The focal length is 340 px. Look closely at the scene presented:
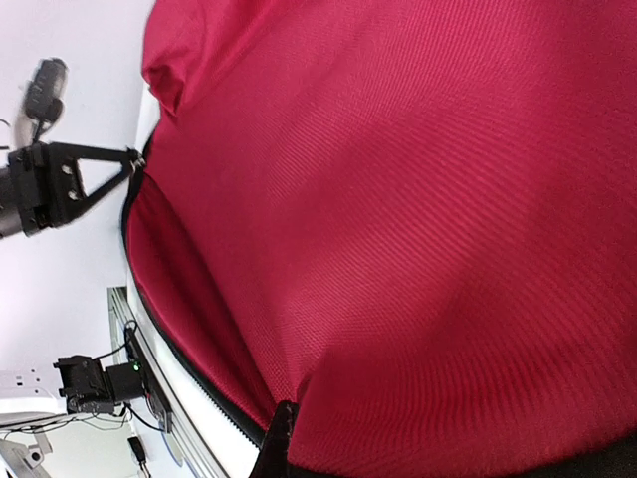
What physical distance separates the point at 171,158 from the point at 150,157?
0.134 feet

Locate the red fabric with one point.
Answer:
[398, 249]

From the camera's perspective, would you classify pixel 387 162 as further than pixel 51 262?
No

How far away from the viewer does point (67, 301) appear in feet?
1.73

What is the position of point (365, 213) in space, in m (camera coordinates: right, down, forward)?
(0.019, -0.009, 0.119)

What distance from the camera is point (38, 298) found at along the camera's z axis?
48.3 cm

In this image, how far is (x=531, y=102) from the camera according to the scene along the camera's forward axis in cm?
7.8

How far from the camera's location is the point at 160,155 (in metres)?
0.24

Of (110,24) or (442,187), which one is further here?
(110,24)

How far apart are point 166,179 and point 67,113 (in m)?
0.35

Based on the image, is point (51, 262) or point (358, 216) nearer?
point (358, 216)

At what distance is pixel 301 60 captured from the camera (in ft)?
0.47

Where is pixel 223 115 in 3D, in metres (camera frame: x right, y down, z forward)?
(-0.051, -0.073, 0.187)

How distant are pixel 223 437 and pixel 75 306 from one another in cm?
42.6

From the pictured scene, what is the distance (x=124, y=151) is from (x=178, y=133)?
2.86 inches

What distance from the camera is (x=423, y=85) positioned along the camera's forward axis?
0.339 ft

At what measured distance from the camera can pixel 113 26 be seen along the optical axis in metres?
0.39

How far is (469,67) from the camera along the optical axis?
90 millimetres
